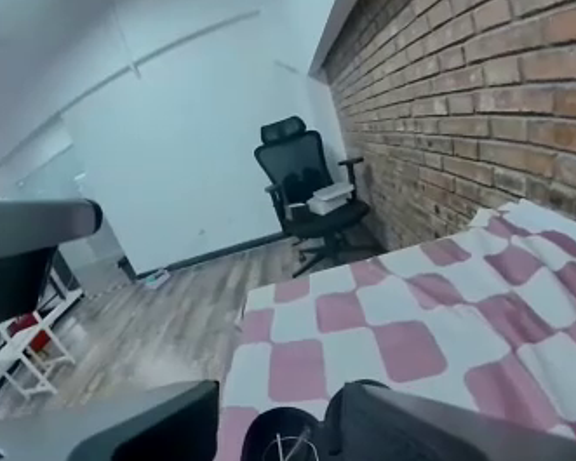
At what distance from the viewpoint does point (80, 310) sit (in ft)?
8.44

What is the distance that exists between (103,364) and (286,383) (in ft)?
6.68

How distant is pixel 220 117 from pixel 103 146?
130.5cm

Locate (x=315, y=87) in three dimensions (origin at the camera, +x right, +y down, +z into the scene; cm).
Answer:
(24.1, -123.0, 214.6)

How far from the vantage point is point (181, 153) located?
2.43 meters

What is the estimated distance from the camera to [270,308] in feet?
1.32

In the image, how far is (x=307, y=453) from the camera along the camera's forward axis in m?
0.17

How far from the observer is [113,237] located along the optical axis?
296.6cm

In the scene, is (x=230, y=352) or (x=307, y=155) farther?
(x=307, y=155)

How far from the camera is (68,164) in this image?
8.350 feet

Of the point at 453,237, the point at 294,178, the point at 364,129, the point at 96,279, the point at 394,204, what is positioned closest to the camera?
the point at 453,237

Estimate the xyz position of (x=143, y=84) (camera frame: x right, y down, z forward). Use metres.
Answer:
(-1.352, -1.423, 2.181)

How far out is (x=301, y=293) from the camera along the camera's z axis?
1.385 ft

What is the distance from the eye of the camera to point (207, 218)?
8.761 feet

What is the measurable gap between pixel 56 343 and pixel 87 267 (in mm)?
1769

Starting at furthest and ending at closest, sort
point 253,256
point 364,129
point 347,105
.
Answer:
point 253,256
point 347,105
point 364,129

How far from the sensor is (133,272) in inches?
115.27

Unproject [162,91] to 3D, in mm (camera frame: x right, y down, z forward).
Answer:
(-1160, -1334, 2218)

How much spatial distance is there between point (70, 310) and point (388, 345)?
3.85m

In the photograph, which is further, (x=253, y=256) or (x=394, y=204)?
(x=253, y=256)

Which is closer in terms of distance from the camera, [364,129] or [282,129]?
[364,129]

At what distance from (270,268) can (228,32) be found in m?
2.15

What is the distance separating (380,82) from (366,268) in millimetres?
987
